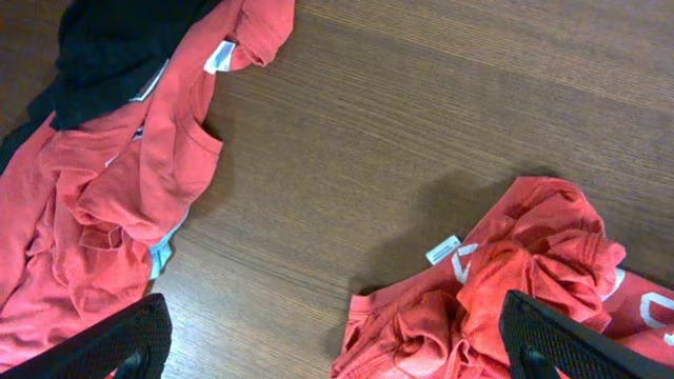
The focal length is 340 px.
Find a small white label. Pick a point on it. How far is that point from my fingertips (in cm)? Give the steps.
Where the fingertips would meet: at (334, 311), depth ≈ 9.5 cm
Small white label: at (450, 243), depth ≈ 32.1 cm
Ahead = object depth − fingertip depth = 32.1 − 9.5 = 22.6 cm
Right of the fingertips ≈ 10.6 cm
Down from the fingertips ≈ 1.7 cm
Distance = √(ahead² + right² + down²) = √(22.6² + 10.6² + 1.7²) = 25.0 cm
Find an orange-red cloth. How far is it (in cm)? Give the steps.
Position in the image: (101, 187)
Opposite edges: (43, 124), (186, 209)
Apparent size = √((186 − 43)² + (209 − 124)²) = 166 px
Real size ≈ 15.8 cm
Distance from the camera = focal length × real size ÷ apparent size = 340 × 15.8 ÷ 166 = 32.4 cm
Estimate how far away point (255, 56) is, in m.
0.335
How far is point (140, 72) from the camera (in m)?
0.310
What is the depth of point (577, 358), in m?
0.066
